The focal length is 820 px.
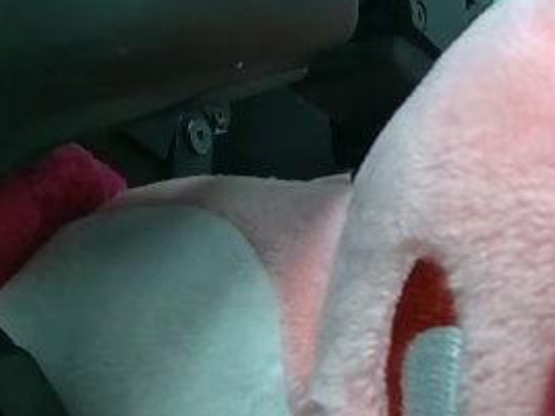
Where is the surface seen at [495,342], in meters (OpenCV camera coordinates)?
(0.020, 0.013, 0.075)

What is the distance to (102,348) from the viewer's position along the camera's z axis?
10.0cm

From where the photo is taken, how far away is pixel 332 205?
0.109 m

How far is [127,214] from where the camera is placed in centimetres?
11.2

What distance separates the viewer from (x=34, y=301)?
0.339 feet

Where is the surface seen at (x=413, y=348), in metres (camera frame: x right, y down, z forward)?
(0.014, 0.014, 0.080)

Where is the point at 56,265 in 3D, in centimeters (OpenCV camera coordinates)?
(-2.7, 0.7, 10.7)

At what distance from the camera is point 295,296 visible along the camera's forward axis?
101 millimetres

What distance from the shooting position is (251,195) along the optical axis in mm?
111

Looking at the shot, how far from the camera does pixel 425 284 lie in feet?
0.263

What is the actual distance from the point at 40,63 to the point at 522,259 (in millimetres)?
45

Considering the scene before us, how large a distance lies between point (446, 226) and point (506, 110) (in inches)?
0.50

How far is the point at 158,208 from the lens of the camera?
112 millimetres

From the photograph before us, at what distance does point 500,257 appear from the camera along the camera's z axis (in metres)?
0.076
